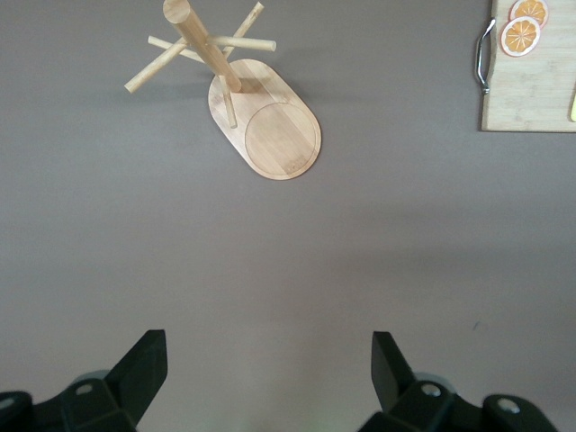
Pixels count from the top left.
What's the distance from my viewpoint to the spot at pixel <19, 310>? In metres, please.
0.655 m.
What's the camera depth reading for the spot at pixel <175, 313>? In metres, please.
0.650 m.
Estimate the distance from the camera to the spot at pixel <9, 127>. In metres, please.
0.607 m.
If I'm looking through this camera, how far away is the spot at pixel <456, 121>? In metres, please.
0.593 m.
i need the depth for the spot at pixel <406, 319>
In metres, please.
0.644 m.
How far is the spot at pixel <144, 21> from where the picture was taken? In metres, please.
0.580 m.
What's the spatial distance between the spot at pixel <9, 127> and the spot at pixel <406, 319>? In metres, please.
0.789 m.
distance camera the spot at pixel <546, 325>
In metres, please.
0.640 m.
